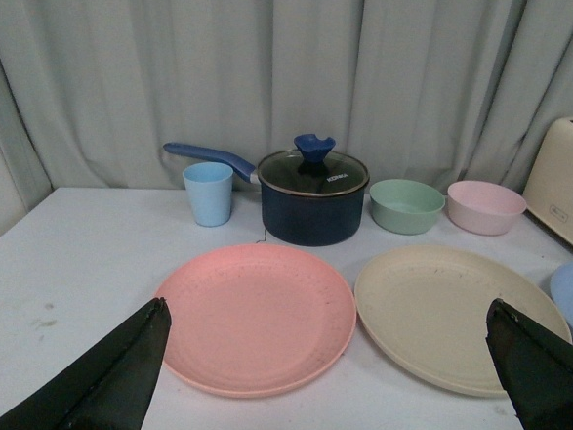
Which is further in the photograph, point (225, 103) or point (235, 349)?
point (225, 103)

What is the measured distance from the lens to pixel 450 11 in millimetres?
548

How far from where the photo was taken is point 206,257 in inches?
19.92

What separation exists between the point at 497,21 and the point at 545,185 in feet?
0.88

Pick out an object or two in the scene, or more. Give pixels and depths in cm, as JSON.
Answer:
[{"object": "pink plate", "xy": [257, 314], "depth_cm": 45.1}]

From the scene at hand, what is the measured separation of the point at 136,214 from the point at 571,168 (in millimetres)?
683

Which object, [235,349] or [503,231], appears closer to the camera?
[235,349]

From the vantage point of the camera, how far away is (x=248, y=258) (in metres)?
0.52

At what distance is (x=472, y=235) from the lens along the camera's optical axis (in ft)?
2.02

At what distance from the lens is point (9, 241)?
22.69 inches

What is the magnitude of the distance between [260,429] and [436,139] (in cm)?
53.3

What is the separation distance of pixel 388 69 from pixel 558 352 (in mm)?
564

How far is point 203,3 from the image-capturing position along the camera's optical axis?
0.53m

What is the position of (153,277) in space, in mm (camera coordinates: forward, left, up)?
(518, 177, -83)

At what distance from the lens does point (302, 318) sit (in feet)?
1.46

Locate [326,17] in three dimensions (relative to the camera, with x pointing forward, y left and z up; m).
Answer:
(0.543, -0.056, 0.275)

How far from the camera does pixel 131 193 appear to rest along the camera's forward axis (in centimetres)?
71.2
